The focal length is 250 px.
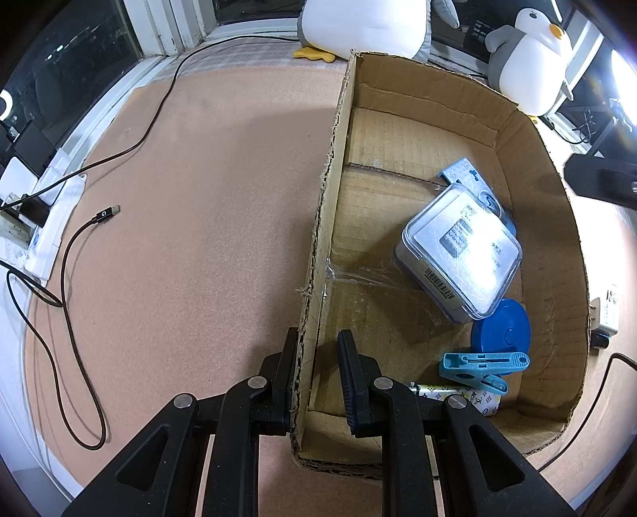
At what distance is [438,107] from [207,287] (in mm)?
244

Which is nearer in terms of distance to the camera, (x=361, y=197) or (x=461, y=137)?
(x=361, y=197)

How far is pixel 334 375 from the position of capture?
12.6cm

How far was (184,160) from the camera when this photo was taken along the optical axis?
17.5cm

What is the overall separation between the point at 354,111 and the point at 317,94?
5.3cm

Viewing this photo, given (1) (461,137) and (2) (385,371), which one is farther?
(1) (461,137)

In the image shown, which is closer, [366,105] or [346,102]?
[346,102]

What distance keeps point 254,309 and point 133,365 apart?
0.102m

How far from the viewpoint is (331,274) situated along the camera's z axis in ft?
0.469

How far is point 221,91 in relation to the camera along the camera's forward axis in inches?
8.13

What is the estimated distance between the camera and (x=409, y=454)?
4.7 centimetres

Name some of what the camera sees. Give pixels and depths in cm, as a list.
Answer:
- cardboard box (339, 131): 10.6 cm

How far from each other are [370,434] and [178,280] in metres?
0.143

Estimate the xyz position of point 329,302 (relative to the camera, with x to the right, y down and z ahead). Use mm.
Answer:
(7, 18, 138)

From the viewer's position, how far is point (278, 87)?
206mm

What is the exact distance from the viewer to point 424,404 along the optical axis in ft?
0.229

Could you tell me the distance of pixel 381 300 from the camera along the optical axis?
5.46 inches

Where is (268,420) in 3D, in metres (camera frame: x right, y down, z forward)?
(-0.015, 0.047, 0.066)
